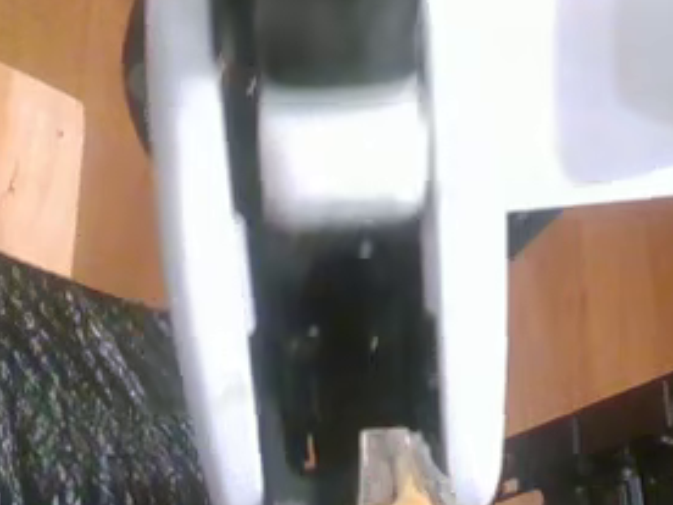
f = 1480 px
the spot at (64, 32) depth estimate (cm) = 183
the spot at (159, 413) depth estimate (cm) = 63
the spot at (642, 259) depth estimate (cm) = 247
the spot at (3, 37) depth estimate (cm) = 176
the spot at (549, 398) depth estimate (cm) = 215
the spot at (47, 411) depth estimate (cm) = 60
